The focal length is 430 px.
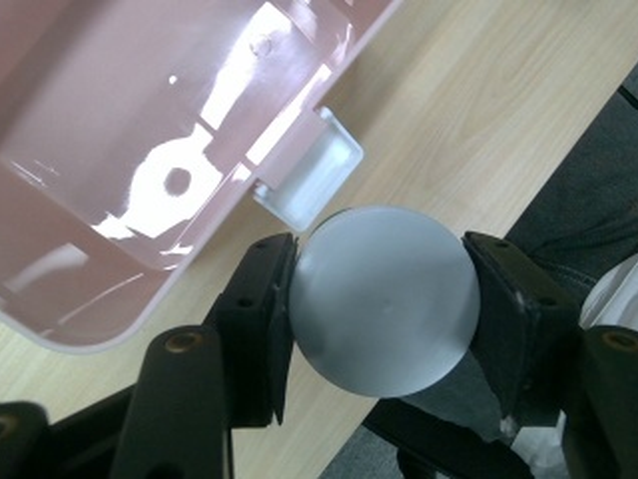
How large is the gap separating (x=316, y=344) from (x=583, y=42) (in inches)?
13.11

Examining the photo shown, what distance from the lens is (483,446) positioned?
0.463 m

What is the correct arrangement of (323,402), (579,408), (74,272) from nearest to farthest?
(579,408), (74,272), (323,402)

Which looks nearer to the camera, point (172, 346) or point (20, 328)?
point (172, 346)

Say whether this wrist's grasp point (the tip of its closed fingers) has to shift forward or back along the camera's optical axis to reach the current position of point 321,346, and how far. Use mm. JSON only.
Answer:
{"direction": "back", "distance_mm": 29}

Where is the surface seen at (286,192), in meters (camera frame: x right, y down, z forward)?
(-0.013, -0.019, 0.179)

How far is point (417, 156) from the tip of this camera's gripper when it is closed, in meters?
0.201

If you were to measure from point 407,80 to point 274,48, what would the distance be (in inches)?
3.55

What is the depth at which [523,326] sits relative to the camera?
69 millimetres

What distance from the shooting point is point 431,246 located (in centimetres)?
8.3

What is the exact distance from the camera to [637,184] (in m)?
0.383

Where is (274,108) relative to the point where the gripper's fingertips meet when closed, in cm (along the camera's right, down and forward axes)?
(-4.3, -9.1, 16.5)

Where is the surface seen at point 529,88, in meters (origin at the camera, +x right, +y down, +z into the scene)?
(0.150, -0.107, 0.301)

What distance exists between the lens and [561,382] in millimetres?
71

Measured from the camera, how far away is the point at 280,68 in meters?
0.275

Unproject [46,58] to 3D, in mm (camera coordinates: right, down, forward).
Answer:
(-158, -105, 256)

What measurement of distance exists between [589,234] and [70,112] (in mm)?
431

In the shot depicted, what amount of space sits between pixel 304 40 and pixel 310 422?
0.848 feet

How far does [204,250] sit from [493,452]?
38.7cm

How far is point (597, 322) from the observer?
0.368m

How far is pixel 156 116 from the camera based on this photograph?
10.57 inches

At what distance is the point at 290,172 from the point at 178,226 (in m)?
0.145

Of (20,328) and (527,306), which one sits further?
(20,328)

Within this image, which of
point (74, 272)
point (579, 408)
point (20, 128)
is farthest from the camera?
point (20, 128)

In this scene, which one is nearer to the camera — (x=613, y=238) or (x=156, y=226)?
(x=156, y=226)

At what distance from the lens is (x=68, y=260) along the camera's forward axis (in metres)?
0.216

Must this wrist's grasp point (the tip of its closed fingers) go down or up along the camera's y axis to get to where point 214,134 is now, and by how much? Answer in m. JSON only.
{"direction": "up", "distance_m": 0.073}
